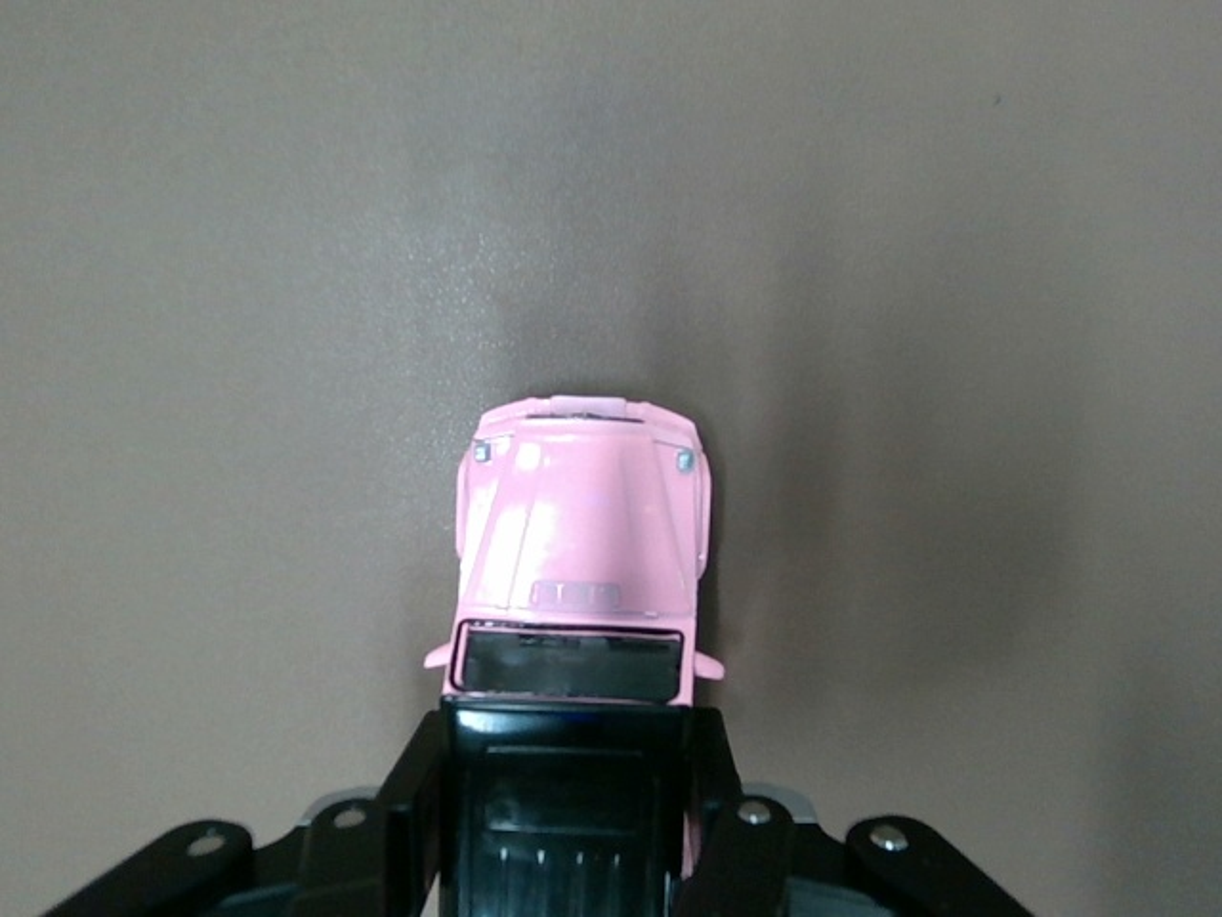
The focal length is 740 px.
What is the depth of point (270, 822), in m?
0.18
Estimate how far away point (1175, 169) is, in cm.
15.9
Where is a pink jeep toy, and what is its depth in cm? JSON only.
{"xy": [583, 491], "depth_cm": 13.6}
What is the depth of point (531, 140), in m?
0.16
